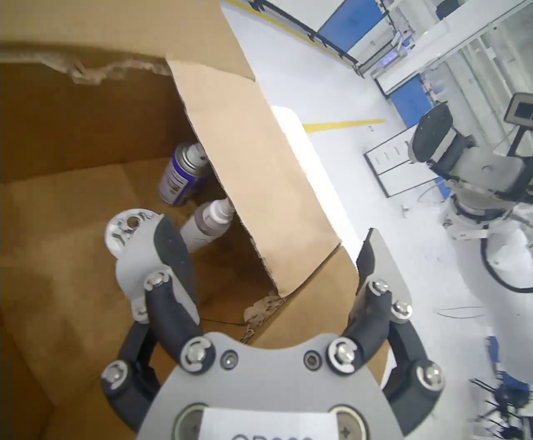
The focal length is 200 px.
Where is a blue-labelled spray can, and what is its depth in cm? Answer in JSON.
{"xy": [183, 174], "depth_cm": 21.3}
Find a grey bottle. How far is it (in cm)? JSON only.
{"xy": [205, 225], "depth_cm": 20.2}
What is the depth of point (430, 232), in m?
3.776
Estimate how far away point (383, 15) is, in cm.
315.7
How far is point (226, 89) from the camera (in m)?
0.205
